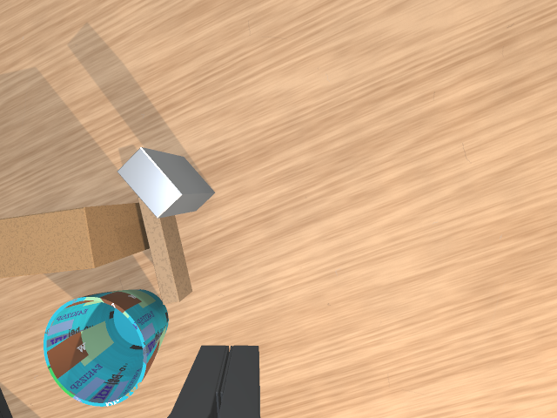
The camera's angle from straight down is 9°.
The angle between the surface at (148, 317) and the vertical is 12°.
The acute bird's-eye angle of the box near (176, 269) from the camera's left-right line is 78°.
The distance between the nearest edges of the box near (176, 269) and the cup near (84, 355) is 0.4 in.
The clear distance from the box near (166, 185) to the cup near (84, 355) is 3.3 in.
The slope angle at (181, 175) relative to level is 90°.
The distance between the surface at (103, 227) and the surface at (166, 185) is 2.8 in.
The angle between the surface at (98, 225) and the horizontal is 90°.
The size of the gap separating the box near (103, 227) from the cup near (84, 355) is 1.0 in.
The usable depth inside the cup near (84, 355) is 2.6 in.
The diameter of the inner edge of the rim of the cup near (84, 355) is 3.5 in.
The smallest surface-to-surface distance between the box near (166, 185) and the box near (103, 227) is 1.4 in.
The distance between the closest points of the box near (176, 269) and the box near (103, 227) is 0.5 in.
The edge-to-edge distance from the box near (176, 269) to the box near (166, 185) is 0.3 in.
